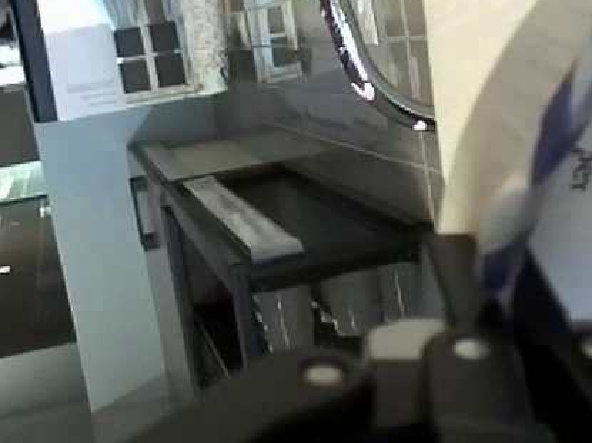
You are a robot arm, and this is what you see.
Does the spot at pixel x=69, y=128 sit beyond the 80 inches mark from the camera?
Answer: Yes
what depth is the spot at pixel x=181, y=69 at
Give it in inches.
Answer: 132.2 inches
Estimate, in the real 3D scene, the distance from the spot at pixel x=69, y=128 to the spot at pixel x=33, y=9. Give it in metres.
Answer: 0.436 metres
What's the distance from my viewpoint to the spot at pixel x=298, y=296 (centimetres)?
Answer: 175.1 centimetres
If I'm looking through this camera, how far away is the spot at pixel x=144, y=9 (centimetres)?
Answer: 337.6 centimetres
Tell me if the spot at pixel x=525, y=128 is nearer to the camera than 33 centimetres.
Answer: Yes
